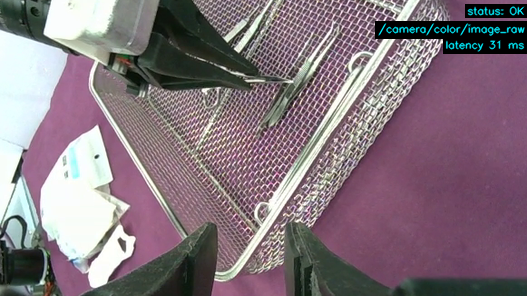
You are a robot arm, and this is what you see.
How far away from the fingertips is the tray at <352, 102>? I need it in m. 0.100
